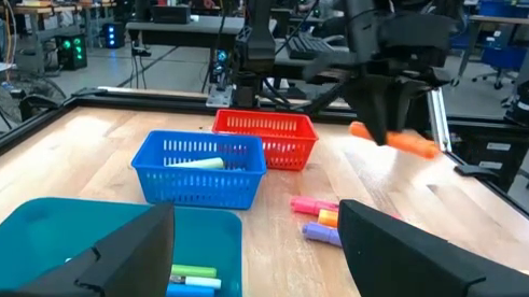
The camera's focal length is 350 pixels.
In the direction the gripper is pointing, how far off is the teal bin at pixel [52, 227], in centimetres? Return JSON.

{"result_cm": 16.5}

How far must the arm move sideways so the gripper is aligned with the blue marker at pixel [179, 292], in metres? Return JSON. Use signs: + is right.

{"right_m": -0.044}

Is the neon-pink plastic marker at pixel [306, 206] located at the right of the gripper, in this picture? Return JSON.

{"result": true}

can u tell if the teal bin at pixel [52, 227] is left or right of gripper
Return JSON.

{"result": "left"}

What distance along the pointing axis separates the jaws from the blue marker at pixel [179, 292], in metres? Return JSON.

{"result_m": 0.126}

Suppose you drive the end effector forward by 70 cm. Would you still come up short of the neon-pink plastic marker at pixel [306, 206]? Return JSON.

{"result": false}

